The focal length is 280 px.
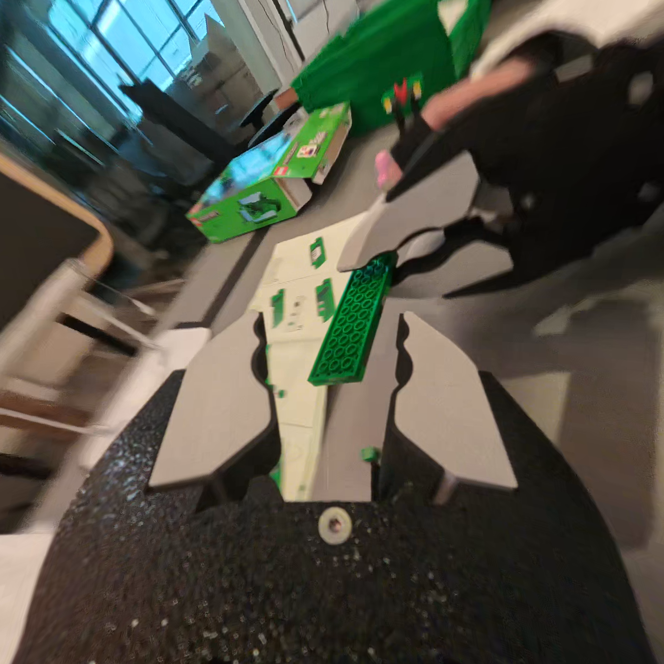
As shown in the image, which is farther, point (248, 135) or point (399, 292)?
point (248, 135)

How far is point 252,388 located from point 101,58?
21.833 ft

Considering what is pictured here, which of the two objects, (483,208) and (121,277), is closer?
(483,208)

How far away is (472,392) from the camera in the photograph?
8.3 cm

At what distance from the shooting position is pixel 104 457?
0.211 ft

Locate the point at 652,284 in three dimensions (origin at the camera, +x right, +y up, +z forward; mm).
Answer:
(202, 30, 176)

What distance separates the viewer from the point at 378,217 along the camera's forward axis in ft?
0.480

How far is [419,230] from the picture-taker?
5.77 inches

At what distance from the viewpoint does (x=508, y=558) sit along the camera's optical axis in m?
0.046

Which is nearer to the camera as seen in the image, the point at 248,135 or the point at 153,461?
the point at 153,461

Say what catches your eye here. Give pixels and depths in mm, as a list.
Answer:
- green Lego box (262, 194): 476 mm
- long green Lego plate (353, 323): 153 mm
- green bin (377, 64): 444 mm
- open instruction booklet (298, 323): 329 mm

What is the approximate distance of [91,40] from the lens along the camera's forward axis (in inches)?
155.65

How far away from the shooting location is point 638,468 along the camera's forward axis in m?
0.137

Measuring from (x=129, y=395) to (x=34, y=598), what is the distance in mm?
480

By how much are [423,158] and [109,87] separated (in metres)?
6.682

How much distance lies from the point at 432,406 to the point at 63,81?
6.643m

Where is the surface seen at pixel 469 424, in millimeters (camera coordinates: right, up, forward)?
(36, -24, 73)

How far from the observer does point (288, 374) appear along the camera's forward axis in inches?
10.82
